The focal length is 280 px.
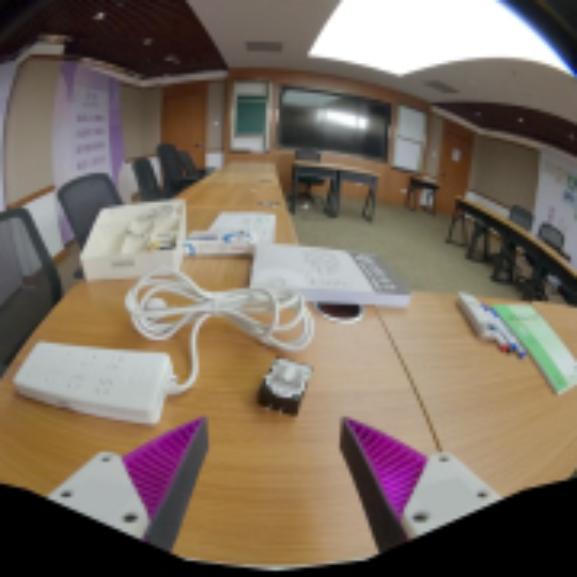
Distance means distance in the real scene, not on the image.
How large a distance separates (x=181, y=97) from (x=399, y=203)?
16.468 feet

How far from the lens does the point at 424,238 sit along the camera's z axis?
3.635 m

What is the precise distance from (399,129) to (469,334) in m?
5.887

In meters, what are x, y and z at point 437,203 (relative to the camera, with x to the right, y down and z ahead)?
(3.457, -2.047, 5.646)

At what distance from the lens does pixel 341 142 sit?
16.130 ft

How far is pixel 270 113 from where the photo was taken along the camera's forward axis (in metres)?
4.557

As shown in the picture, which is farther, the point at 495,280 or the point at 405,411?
the point at 495,280

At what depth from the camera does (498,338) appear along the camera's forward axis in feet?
1.314

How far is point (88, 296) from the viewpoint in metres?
0.424

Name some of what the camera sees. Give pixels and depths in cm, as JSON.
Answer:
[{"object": "wooden table", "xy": [270, 472], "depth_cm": 21.0}, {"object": "white power strip", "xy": [94, 376], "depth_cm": 24.3}]

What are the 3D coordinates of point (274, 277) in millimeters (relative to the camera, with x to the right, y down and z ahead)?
(-24, -20, 475)

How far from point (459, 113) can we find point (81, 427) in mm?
7012

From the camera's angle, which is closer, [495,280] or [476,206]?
[495,280]

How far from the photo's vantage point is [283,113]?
4563 mm

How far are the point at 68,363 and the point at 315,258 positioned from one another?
1.561 ft

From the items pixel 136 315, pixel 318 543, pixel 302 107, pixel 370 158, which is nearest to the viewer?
pixel 318 543

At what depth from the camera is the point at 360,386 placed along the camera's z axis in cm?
31.4

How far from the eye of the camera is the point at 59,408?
21.8 cm
